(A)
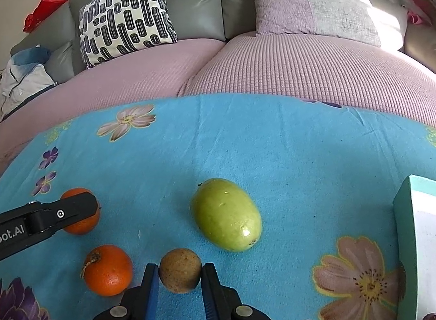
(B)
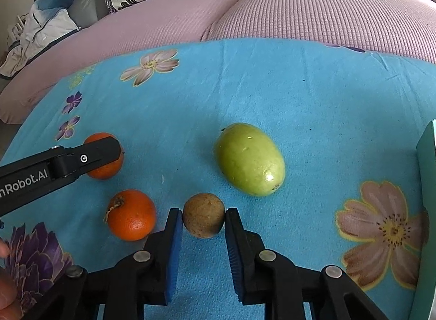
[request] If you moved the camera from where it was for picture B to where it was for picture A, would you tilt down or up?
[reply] up
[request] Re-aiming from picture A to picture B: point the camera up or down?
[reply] down
